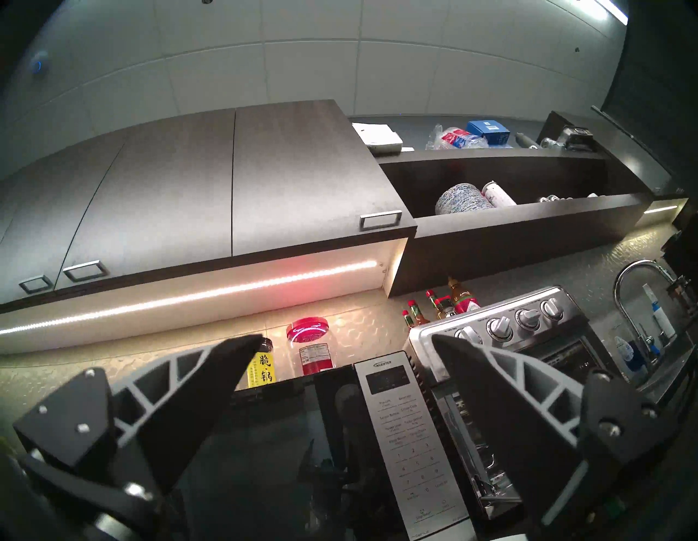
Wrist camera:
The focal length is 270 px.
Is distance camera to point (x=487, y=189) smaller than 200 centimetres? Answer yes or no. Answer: Yes
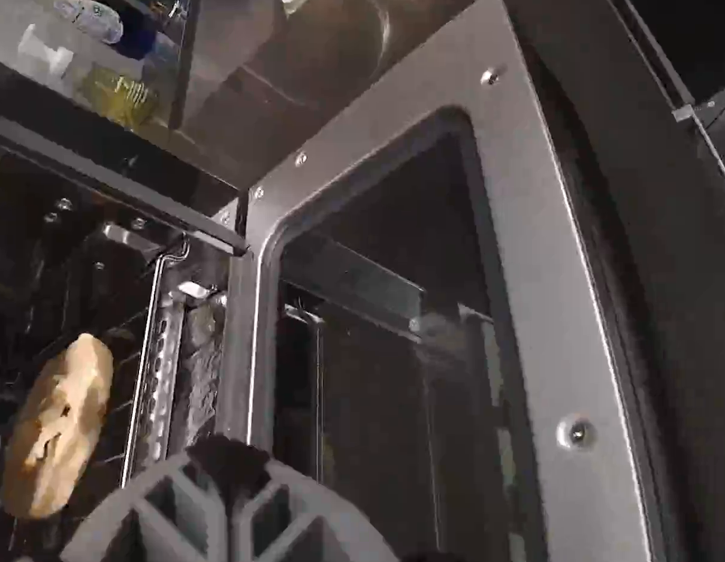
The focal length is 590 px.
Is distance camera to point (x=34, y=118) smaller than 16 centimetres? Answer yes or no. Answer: No
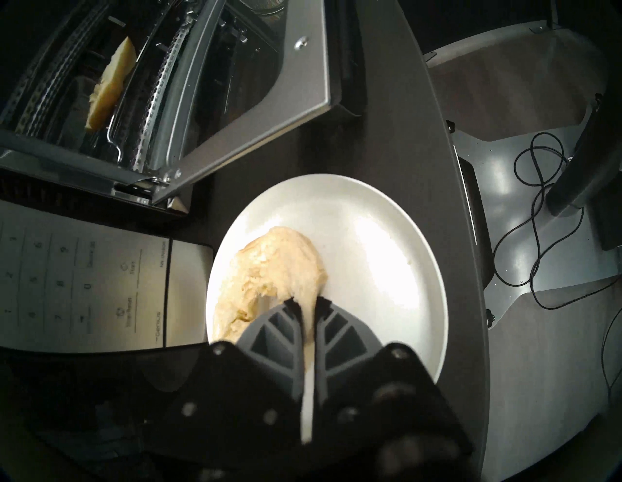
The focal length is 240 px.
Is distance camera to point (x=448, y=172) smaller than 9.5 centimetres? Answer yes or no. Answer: No
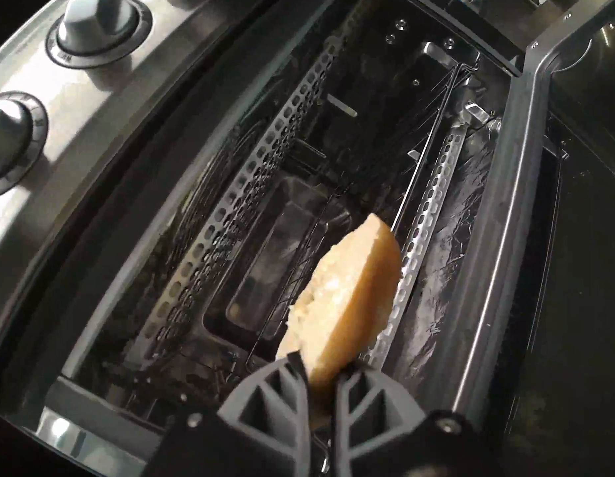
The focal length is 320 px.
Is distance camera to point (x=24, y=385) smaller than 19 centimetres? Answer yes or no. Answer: Yes
